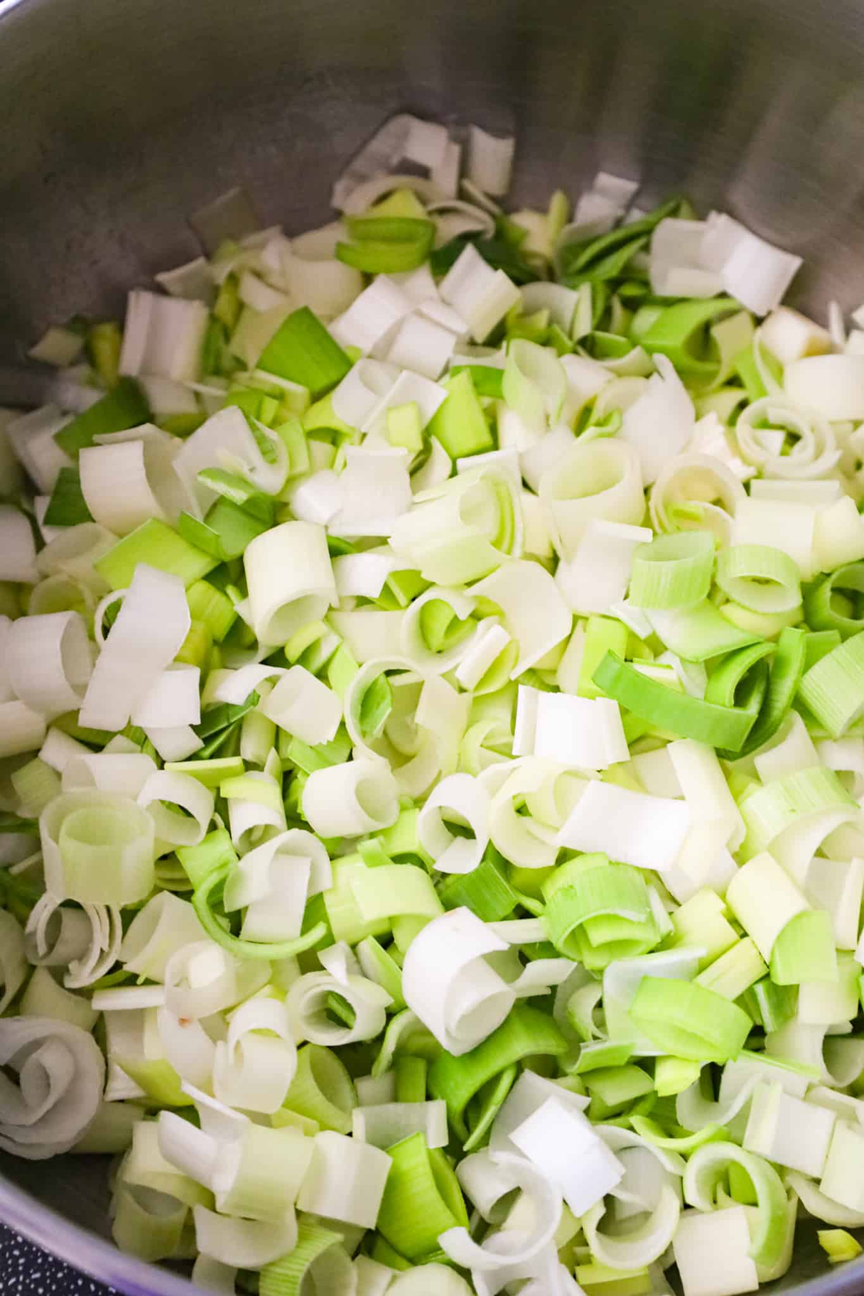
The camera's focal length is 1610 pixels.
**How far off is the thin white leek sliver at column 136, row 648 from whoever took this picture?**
The camera sees the thin white leek sliver at column 136, row 648 at a depth of 0.353 metres.

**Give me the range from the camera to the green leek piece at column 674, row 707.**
In this image, the depth of the green leek piece at column 674, row 707 is roughly 0.343 metres.

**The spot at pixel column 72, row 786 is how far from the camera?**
The estimated depth of the spot at pixel column 72, row 786 from the camera is 0.349 metres.

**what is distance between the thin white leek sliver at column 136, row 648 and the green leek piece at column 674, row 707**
From the thin white leek sliver at column 136, row 648 to the green leek piece at column 674, row 707 it is 0.117 metres.

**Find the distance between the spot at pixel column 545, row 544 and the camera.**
In camera coordinates, the spot at pixel column 545, row 544 has a depth of 0.375 metres.

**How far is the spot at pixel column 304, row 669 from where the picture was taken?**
The estimated depth of the spot at pixel column 304, row 669 from the camera is 0.359 metres.

